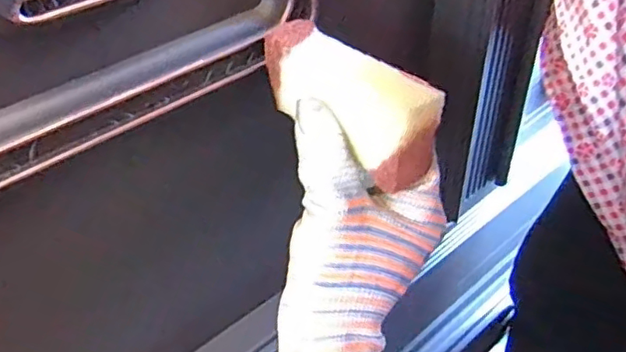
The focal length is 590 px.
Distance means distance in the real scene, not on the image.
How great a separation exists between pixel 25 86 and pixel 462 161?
30.5 cm

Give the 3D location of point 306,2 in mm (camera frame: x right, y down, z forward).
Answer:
(-3, -86, 292)

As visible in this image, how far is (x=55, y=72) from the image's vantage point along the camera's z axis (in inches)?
9.21

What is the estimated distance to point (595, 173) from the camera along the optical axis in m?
0.380

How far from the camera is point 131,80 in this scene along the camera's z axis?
0.246m

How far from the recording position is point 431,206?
0.269 m

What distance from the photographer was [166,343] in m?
0.374

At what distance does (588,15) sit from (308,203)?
229 millimetres

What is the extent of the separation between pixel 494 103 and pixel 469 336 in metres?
0.283

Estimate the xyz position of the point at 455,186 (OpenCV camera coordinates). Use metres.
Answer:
(0.109, 0.008, 0.451)

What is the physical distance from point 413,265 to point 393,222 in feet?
0.074

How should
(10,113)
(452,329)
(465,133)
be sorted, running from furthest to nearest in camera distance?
(452,329) > (465,133) > (10,113)

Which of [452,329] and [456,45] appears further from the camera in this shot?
[452,329]

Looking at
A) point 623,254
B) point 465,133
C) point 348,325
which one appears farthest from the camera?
point 465,133

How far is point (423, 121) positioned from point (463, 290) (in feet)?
1.306

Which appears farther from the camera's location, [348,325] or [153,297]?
[153,297]

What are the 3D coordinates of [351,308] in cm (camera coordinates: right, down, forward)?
(1.6, 5.6, 25.0)

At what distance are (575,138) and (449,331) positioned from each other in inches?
11.05

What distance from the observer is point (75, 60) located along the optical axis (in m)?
0.236

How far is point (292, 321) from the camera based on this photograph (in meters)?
0.262

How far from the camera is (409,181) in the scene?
25.8 centimetres

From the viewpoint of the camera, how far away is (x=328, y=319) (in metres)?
0.250

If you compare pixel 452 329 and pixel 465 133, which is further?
pixel 452 329
